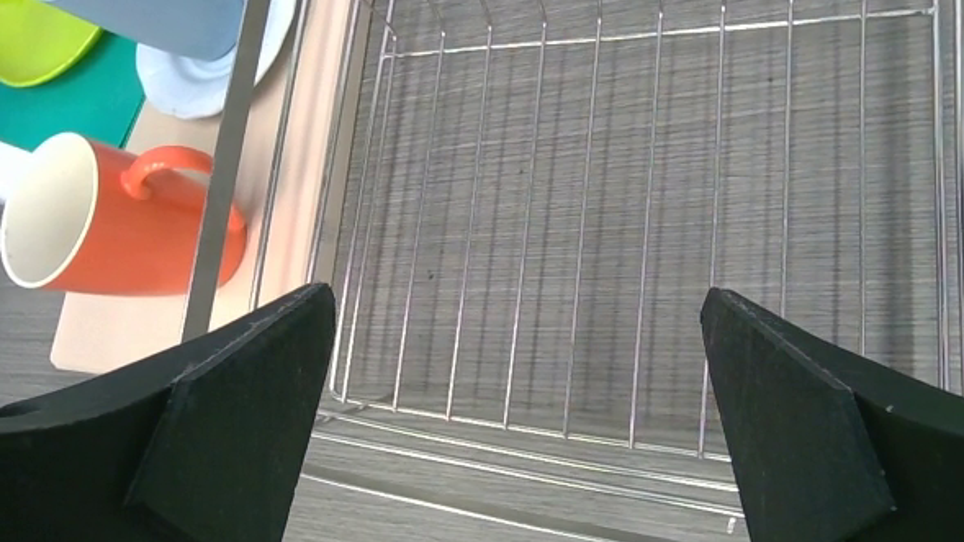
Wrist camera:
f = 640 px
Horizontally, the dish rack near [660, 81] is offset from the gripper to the right.
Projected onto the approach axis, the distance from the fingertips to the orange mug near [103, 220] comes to 12.0 centimeters.
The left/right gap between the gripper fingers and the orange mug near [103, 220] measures 20.5 centimeters to the left.
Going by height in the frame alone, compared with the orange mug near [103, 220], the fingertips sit lower.
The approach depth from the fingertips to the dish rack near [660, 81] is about 19.0 centimeters.
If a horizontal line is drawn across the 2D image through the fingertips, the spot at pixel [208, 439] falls below it.
